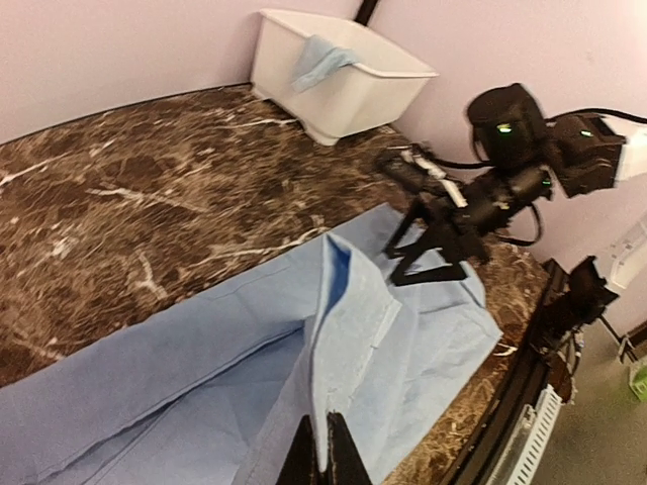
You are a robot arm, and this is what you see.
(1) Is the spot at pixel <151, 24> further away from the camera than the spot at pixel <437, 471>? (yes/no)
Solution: yes
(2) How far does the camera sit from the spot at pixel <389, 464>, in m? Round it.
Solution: 0.29 m
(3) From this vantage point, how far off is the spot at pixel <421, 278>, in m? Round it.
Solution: 0.34 m
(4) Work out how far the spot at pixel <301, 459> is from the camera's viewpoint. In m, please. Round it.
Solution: 0.07 m
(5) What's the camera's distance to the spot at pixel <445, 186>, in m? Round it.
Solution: 0.32 m
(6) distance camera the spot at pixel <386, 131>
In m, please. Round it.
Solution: 0.73 m
